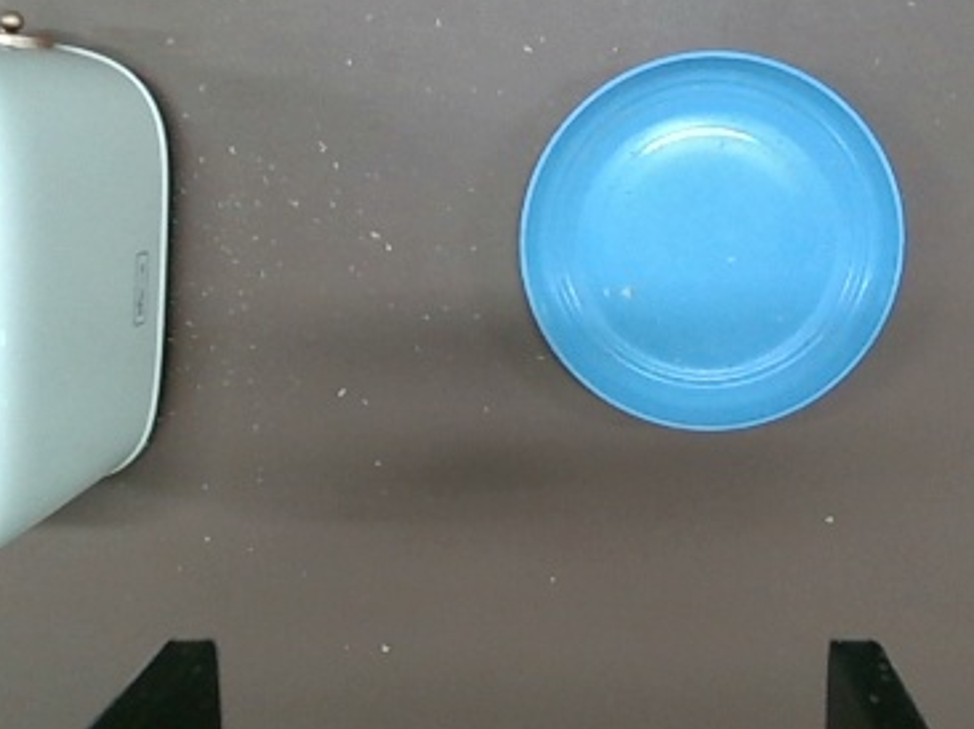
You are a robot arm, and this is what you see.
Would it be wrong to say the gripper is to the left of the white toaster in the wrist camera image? yes
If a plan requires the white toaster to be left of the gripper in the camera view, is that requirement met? yes
